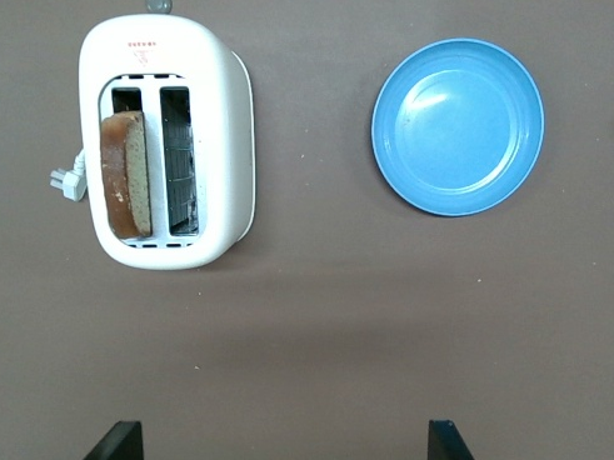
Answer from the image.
<question>What move, in millimeters along the camera axes (x forward, y left, z up), would bring the gripper's fingertips exactly to the white toaster?</question>
<answer>[241, 121, 214]</answer>
<question>What would the coordinates of the slice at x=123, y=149 be in the camera's reference frame (x forward, y left, z up), in millimeters?</question>
<answer>[369, 149, 76]</answer>
